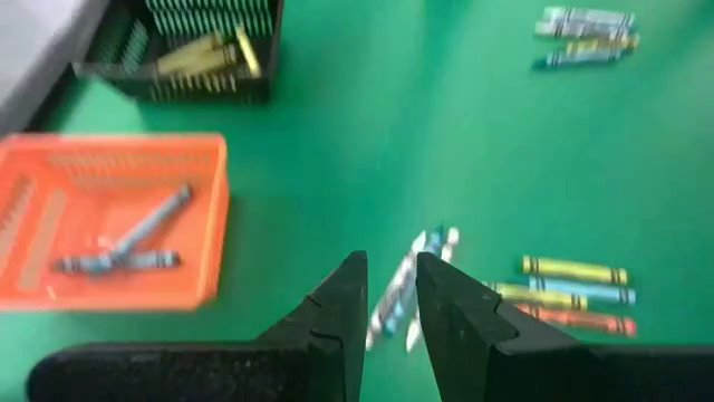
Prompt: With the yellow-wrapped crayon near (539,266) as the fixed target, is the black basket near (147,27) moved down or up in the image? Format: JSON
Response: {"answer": "down"}

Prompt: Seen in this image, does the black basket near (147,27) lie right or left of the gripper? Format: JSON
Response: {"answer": "left"}

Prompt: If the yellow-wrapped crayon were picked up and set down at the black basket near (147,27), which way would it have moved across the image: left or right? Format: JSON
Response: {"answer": "left"}

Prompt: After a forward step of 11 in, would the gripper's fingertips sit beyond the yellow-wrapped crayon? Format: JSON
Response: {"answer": true}

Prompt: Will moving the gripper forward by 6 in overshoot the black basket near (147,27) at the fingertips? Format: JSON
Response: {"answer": false}

